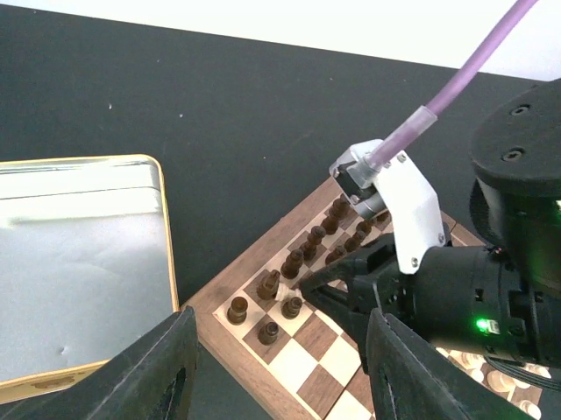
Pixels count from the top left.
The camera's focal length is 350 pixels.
pixel (510, 84) or pixel (327, 133) in front - Pixel (327, 133)
pixel (540, 244) or pixel (294, 219) in front - Pixel (540, 244)
pixel (24, 384) or pixel (298, 123) in front - Pixel (24, 384)
